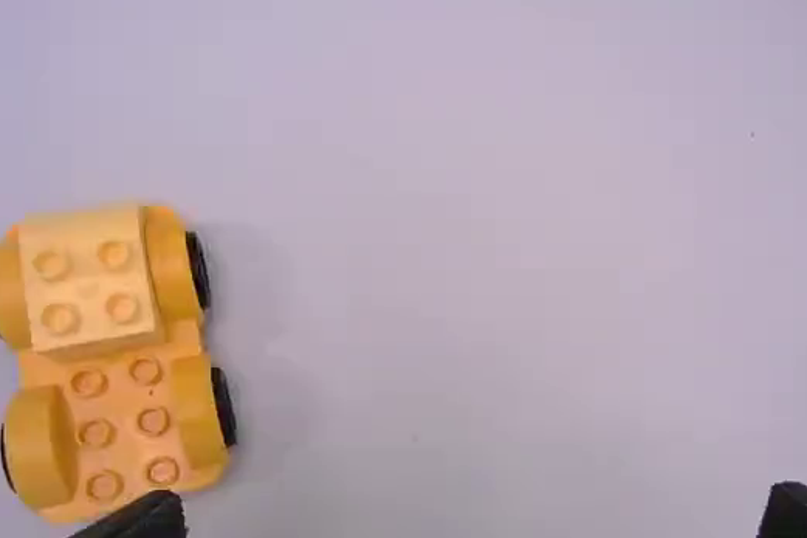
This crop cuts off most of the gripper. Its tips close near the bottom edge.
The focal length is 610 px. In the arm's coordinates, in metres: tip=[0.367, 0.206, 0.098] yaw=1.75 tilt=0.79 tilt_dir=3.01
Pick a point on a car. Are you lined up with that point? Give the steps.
Car: at (138, 417)
Where the gripper would land if lowered vertically: (366, 501)
Gap right in the picture ≈ -0.075 m
Gap up in the picture ≈ 0.026 m
Picture right, in the arm's axes = (cos(yaw), sin(yaw)) = (cos(1.75), sin(1.75)) = (-0.178, 0.984)
Picture up, in the arm's axes = (-sin(yaw), cos(yaw)) = (-0.984, -0.178)
Move = gap right × picture right + gap up × picture up = -0.075 × (-0.178, 0.984) + 0.026 × (-0.984, -0.178) = (-0.012, -0.078) m
New position = tip + move = (0.367, 0.206) + (-0.012, -0.078) = (0.355, 0.128) m
Length of the move = √((-0.012)² + (-0.078)²) = 0.079 m
Lined up (within 0.02 m)? 0.079 ≥ 0.02, so no
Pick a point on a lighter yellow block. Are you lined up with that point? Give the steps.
Lighter yellow block: at (89, 282)
Where the gripper would land if lowered vertically: (366, 501)
Gap right in the picture ≈ -0.089 m
Gap up in the picture ≈ 0.062 m
Picture right, in the arm's axes = (cos(yaw), sin(yaw)) = (cos(1.75), sin(1.75)) = (-0.178, 0.984)
Picture up, in the arm's axes = (-sin(yaw), cos(yaw)) = (-0.984, -0.178)
Move = gap right × picture right + gap up × picture up = -0.089 × (-0.178, 0.984) + 0.062 × (-0.984, -0.178) = (-0.045, -0.099) m
New position = tip + move = (0.367, 0.206) + (-0.045, -0.099) = (0.322, 0.107) m
Length of the move = √((-0.045)² + (-0.099)²) = 0.109 m
Lined up (within 0.02 m)? 0.109 ≥ 0.02, so no
